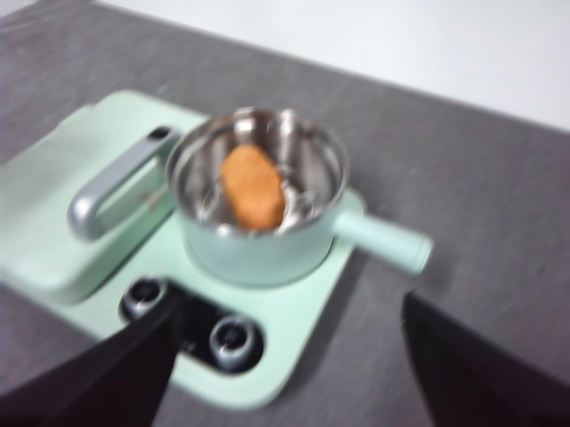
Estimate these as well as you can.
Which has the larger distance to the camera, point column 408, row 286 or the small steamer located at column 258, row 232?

Point column 408, row 286.

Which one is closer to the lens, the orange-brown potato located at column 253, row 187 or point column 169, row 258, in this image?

The orange-brown potato located at column 253, row 187.

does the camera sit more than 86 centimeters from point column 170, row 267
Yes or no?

No.

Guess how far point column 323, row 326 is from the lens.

41.0 centimeters.

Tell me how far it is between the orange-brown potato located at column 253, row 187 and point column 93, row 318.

17.8 centimeters.

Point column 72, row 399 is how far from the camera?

7.1 centimeters.

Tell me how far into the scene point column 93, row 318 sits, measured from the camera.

34.7 centimeters.

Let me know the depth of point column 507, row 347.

39.9 centimeters.

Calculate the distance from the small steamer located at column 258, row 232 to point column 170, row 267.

12.4 centimeters.

